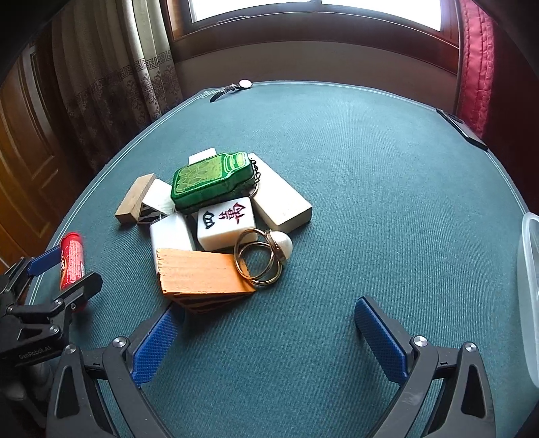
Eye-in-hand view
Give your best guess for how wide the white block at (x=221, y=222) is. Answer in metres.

0.039 m, roughly.

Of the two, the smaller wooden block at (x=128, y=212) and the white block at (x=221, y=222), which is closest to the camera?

The white block, by the look of it.

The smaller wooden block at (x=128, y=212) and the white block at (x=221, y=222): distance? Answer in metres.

About 0.111 m.

